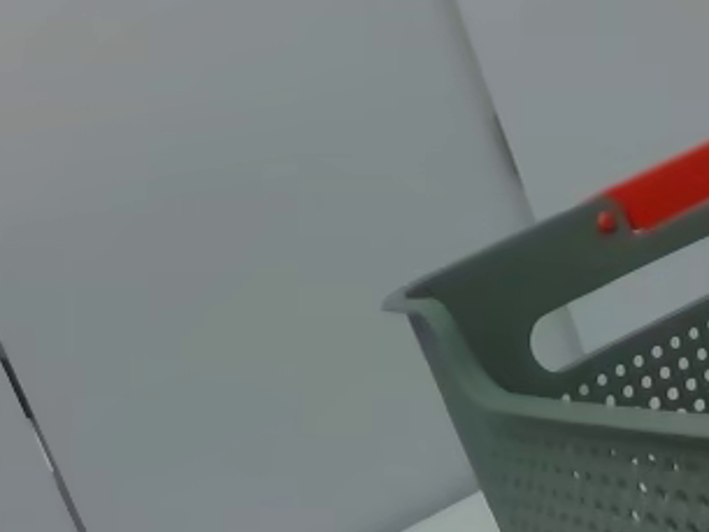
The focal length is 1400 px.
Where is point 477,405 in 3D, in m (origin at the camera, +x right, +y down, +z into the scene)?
(0.045, 0.051, 0.516)

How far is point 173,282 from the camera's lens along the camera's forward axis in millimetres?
893

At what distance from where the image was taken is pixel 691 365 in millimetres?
642

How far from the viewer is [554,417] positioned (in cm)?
45.9

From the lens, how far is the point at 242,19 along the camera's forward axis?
904 millimetres

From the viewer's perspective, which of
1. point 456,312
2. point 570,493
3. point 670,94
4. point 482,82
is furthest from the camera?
point 482,82

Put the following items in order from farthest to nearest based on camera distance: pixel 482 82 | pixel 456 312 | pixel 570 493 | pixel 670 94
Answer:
pixel 482 82
pixel 670 94
pixel 456 312
pixel 570 493

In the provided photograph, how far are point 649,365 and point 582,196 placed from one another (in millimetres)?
299

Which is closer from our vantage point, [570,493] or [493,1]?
[570,493]

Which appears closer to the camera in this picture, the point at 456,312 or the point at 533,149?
the point at 456,312

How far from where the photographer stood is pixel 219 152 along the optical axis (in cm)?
90.1

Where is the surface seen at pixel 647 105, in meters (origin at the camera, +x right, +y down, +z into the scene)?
(0.171, -0.094, 0.837)

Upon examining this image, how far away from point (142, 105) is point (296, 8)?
11.9cm

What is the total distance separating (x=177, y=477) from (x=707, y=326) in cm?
38.4

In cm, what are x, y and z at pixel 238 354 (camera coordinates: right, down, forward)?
(-7.5, 5.7, 90.7)

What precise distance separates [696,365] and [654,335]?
2.5 centimetres

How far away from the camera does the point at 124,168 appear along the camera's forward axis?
0.882 m

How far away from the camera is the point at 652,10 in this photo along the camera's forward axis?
2.645 feet

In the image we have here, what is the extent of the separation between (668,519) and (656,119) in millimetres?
446

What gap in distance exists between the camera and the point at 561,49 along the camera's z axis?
882 mm

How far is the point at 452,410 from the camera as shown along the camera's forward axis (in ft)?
1.814

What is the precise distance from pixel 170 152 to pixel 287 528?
10.09 inches

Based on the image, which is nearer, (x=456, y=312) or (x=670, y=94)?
(x=456, y=312)
